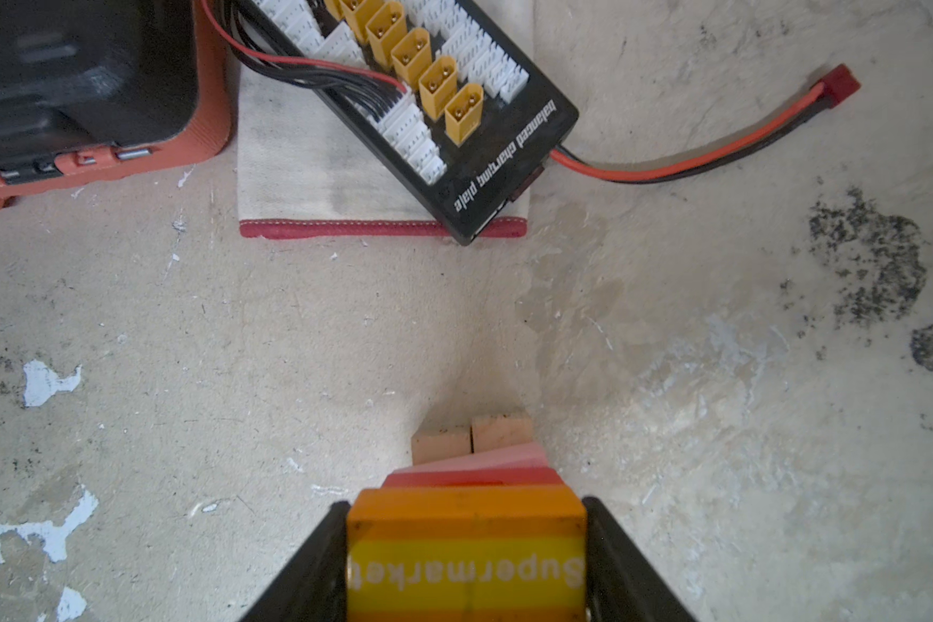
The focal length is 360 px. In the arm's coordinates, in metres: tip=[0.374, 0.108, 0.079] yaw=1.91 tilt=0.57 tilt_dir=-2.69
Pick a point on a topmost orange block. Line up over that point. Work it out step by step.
Topmost orange block: at (465, 576)
Going straight down, the gripper lands at: (456, 523)
Error right in the image ≈ 0.003 m
Error up in the image ≈ -0.004 m
Image right, in the arm's axes = (cos(yaw), sin(yaw)) = (cos(1.91), sin(1.91)) = (-0.333, 0.943)
Image up, in the arm's axes = (-sin(yaw), cos(yaw)) = (-0.943, -0.333)
Move = error right × image right + error up × image up = 0.003 × (-0.333, 0.943) + (-0.004) × (-0.943, -0.333) = (0.003, 0.004) m
Goal = tip + move = (0.374, 0.108) + (0.003, 0.004) = (0.377, 0.112) m
Distance to move = √(0.003² + 0.004²) = 0.005 m
Lined up before moving (within 0.02 m)? 0.005 < 0.02, so yes
